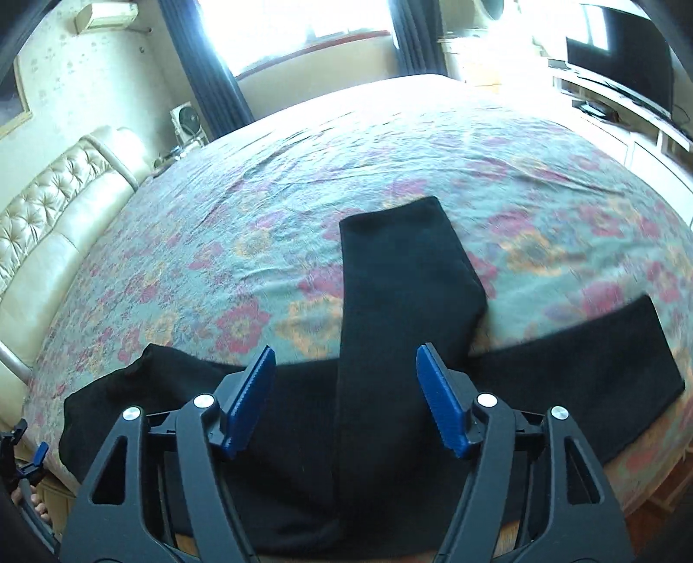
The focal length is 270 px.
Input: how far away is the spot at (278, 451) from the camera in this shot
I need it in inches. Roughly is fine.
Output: about 7in
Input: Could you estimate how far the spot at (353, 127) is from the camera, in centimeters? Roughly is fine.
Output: about 65cm
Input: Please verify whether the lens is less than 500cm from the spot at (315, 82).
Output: yes
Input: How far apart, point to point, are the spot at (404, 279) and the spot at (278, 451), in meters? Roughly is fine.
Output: about 0.20m
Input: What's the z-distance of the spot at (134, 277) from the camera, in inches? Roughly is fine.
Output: about 19in
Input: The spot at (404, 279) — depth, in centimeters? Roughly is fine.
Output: about 26cm
